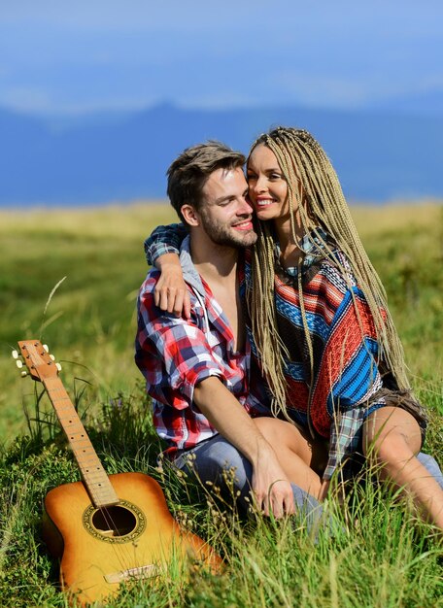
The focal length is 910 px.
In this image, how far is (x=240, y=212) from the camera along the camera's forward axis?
4613 millimetres

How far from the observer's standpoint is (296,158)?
14.9 ft

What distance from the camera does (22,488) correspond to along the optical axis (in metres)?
4.77

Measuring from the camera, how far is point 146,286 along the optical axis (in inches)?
183

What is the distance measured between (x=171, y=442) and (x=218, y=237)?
3.59 ft

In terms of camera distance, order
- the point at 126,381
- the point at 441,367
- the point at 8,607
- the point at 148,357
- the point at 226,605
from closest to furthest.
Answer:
the point at 226,605 → the point at 8,607 → the point at 148,357 → the point at 441,367 → the point at 126,381

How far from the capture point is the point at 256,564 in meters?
3.48

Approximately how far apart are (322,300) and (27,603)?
1952 millimetres

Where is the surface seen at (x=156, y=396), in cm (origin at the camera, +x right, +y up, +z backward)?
(-33, -47, -465)

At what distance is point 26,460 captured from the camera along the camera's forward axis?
5.08 meters

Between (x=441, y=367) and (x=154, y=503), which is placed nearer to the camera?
(x=154, y=503)

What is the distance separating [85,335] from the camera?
60.2 ft

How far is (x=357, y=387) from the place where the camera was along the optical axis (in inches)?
172

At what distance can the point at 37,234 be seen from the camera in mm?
42906

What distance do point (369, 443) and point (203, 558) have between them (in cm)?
96

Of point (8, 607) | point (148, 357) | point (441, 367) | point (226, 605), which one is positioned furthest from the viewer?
point (441, 367)

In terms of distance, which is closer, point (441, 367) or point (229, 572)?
point (229, 572)

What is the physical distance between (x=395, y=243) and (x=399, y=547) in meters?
14.0

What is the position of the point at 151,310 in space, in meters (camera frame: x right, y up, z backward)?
(-0.35, -0.03, -4.59)

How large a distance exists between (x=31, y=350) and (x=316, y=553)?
6.43 ft

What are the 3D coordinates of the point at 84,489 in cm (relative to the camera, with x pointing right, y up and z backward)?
(-65, -87, -429)

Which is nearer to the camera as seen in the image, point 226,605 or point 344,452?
point 226,605

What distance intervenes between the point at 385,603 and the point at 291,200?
2069mm
